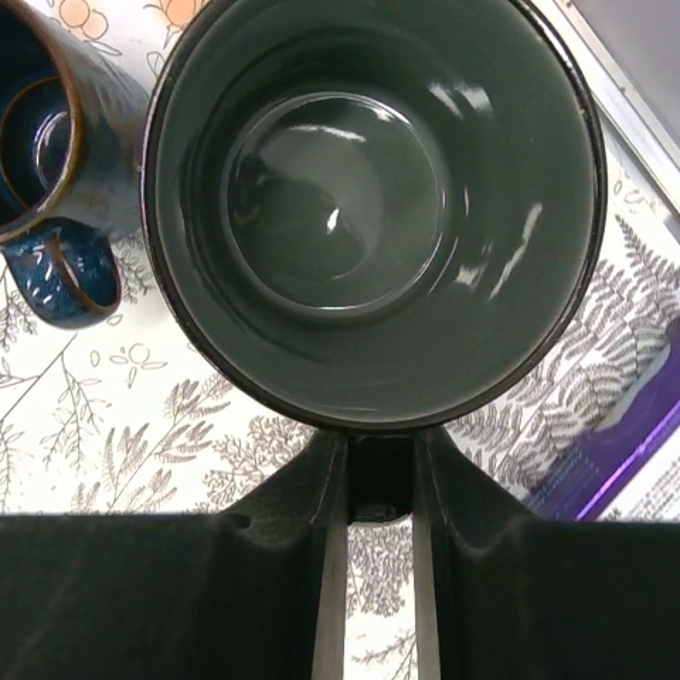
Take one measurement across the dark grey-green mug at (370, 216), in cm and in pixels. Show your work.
Actual size ≈ 8.4 cm
Edges: (145, 216), (604, 216)
Apparent size = 604 - 145 = 459 px
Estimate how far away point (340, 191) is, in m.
0.14
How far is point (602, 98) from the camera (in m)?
0.21
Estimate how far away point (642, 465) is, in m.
0.19
